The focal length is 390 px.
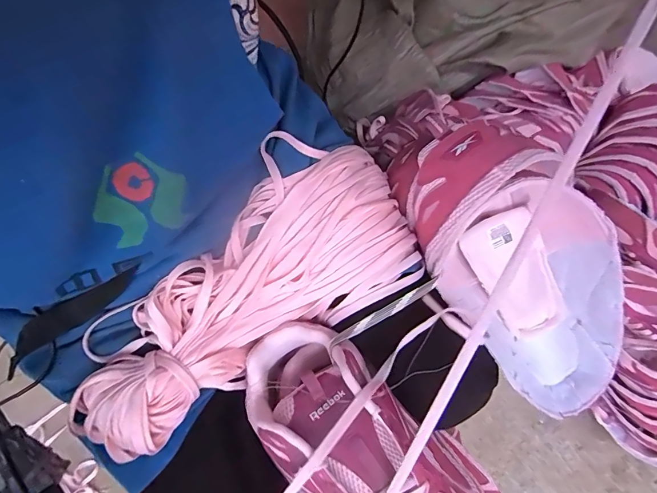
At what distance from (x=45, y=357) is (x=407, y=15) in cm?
68.4

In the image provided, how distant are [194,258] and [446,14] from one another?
60.5 cm

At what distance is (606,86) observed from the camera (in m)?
0.718

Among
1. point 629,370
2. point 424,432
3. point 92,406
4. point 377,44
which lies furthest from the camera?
point 377,44

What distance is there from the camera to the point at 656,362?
623 mm

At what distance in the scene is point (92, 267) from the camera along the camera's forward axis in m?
0.275

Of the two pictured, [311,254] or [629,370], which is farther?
[629,370]

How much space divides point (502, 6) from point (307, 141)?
521 mm

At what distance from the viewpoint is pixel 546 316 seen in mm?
405

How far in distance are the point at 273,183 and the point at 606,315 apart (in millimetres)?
333

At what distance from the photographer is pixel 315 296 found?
35.3 cm

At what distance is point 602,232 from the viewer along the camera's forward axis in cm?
34.1

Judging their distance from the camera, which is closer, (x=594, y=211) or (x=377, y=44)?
(x=594, y=211)

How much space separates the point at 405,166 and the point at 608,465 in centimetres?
73.0

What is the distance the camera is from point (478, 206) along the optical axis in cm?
32.3

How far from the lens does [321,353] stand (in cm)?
36.3

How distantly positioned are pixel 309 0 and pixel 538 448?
3.038ft

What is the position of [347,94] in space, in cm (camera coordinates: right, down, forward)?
(3.4, -26.9, 69.0)

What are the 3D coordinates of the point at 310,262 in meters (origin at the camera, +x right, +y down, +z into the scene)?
(-0.016, 0.014, 0.348)

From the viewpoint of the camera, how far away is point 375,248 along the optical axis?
345 millimetres

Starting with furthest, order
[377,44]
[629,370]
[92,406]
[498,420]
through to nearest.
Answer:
[498,420] > [377,44] > [629,370] > [92,406]

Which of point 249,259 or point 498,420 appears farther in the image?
point 498,420

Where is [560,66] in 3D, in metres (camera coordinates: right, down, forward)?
(0.385, -0.299, 0.650)
